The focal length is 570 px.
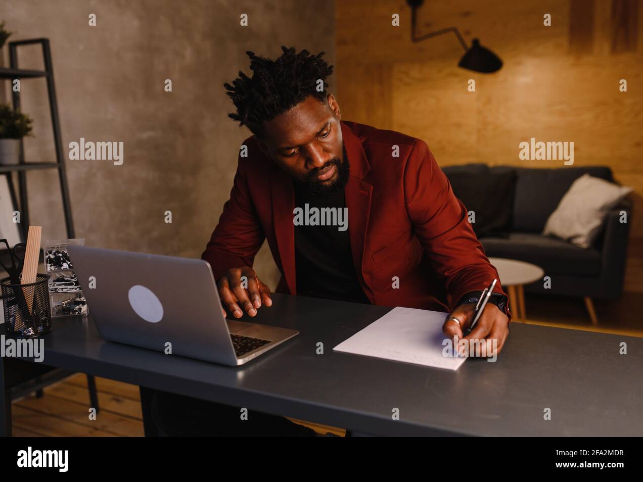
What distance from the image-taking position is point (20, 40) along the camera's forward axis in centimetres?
239

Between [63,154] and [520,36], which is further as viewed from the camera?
[520,36]

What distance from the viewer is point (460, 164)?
4752 mm

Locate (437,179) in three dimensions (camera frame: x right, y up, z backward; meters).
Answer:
(0.33, 0.18, -1.63)

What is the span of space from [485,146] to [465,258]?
3478 millimetres

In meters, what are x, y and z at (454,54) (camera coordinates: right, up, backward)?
(1.12, 1.57, -4.76)

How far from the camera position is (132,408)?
8.22 ft

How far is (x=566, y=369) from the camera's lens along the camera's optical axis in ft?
3.20

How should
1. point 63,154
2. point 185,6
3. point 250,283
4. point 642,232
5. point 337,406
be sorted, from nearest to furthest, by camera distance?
1. point 337,406
2. point 250,283
3. point 63,154
4. point 185,6
5. point 642,232

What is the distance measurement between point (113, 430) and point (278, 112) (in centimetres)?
157

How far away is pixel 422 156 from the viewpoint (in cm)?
164

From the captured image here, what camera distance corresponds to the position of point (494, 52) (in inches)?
181

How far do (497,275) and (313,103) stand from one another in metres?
0.64

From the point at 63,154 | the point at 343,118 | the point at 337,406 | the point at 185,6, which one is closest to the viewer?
the point at 337,406

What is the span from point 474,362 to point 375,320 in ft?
0.99

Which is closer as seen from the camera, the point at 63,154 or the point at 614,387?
the point at 614,387

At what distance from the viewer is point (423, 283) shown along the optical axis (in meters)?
1.69

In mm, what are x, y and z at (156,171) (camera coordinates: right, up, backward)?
(-953, 401, -3262)

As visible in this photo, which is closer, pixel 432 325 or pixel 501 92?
pixel 432 325

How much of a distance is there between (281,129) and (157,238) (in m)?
2.05

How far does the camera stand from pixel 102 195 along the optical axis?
2930mm

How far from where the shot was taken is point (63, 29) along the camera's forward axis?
2654 millimetres

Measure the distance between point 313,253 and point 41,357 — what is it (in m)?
0.89
